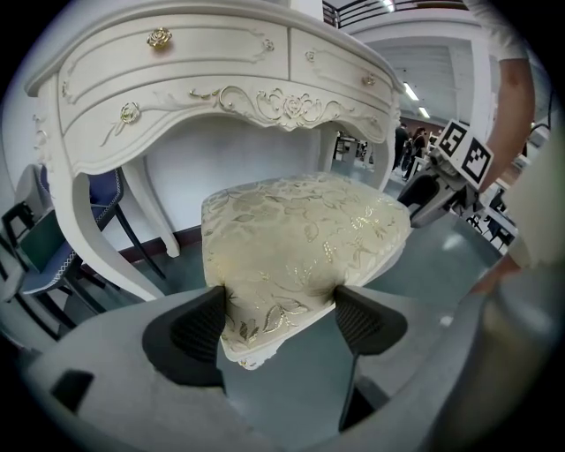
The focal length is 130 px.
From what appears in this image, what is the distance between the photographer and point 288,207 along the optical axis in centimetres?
12.6

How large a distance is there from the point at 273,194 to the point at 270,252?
0.223 ft

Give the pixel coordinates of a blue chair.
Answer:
(41, 279)

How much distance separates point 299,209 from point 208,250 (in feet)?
0.295

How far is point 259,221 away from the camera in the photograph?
0.116m

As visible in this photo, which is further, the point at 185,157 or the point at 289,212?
the point at 185,157

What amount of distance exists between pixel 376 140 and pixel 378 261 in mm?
397

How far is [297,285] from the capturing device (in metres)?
0.084

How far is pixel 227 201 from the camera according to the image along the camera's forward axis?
140mm

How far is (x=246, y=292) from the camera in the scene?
8.3 cm

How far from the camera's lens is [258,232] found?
0.108 meters

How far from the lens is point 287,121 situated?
0.676 feet

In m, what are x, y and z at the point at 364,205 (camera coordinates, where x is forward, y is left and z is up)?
(0.134, -0.091, 0.020)

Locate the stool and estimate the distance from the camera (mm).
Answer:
(300, 238), 105 mm

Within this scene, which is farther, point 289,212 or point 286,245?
point 289,212

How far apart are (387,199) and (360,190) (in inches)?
1.51

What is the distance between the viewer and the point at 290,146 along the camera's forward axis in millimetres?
657

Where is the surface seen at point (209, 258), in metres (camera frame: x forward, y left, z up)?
(0.101, 0.061, -0.029)

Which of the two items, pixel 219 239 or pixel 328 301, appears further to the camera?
pixel 219 239
